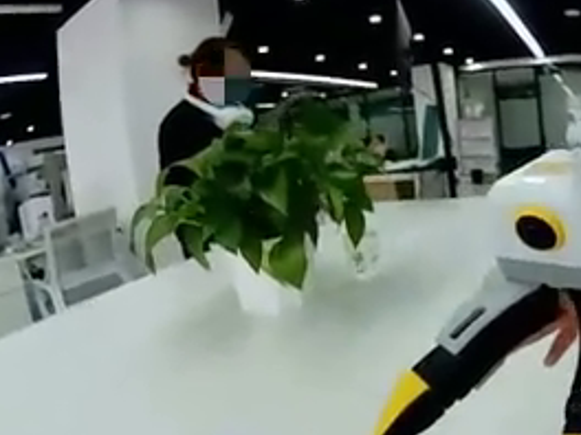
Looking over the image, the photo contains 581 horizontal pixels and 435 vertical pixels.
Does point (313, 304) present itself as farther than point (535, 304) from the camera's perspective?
Yes

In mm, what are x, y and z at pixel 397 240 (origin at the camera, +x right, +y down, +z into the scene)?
(267, 56, 1143)

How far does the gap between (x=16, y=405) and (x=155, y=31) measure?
3.336 metres

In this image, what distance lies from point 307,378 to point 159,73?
3.307 m

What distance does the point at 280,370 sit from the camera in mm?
539

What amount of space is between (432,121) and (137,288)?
143.8 centimetres

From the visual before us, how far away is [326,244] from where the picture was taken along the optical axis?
3.915ft

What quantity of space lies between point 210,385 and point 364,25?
17.608ft

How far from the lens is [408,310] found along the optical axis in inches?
25.86

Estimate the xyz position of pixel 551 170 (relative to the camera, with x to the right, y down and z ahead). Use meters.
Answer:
(0.125, -0.026, 0.200)

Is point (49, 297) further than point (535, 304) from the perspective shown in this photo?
Yes

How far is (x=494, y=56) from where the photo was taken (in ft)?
17.755

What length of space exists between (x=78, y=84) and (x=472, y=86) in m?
4.552

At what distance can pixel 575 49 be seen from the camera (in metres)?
4.798

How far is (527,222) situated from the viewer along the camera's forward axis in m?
0.202

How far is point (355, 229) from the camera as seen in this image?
0.722 meters

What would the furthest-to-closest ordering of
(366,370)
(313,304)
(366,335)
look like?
1. (313,304)
2. (366,335)
3. (366,370)

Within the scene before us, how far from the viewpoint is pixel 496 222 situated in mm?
222

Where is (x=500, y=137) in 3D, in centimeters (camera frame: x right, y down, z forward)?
(260.5, -108.0, 540.4)

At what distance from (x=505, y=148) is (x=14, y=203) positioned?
6245 mm

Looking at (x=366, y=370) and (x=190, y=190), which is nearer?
(x=366, y=370)

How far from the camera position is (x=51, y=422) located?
475 mm

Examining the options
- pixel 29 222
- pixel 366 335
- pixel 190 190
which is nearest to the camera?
pixel 366 335
